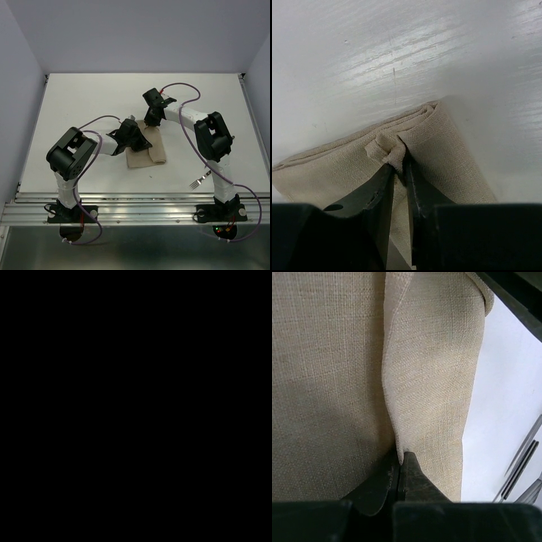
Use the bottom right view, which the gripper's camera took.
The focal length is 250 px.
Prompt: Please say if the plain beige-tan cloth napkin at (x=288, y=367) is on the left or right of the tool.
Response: left

